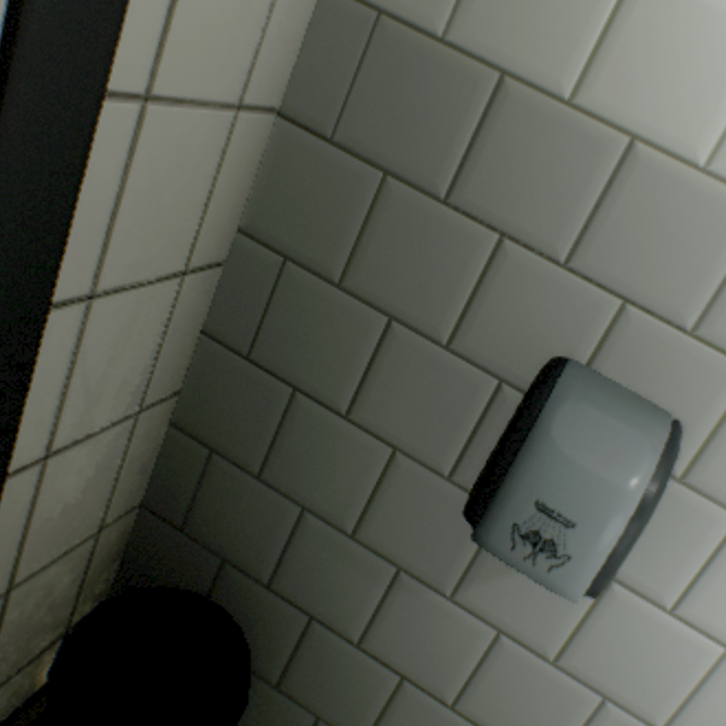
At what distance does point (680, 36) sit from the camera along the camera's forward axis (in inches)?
41.3

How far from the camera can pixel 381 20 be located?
1237 millimetres

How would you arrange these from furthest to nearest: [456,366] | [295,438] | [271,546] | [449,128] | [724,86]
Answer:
[271,546], [295,438], [456,366], [449,128], [724,86]

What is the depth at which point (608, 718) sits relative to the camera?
1451 mm

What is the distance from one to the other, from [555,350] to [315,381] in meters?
0.51

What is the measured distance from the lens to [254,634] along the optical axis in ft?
5.83

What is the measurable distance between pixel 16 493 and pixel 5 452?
0.53 feet

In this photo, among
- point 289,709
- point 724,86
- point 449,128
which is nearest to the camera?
point 724,86

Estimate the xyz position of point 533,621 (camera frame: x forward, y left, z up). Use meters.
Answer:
(1.46, -0.36, -0.54)

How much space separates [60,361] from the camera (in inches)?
47.9

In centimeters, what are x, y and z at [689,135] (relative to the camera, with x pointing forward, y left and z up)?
(108, -54, 37)

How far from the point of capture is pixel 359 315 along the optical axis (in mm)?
1420

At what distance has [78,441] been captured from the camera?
140 centimetres

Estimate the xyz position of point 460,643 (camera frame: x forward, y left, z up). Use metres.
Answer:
(1.55, -0.22, -0.61)

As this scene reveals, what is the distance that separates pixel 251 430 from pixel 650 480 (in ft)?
2.83

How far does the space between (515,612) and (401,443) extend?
0.43m

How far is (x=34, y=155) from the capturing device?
904 millimetres

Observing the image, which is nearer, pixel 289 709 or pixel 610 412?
pixel 610 412

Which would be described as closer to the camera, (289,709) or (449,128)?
(449,128)

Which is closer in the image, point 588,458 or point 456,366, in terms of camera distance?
point 588,458

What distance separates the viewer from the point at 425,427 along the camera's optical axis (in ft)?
4.70

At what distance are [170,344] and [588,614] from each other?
101cm

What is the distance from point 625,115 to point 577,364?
0.44m
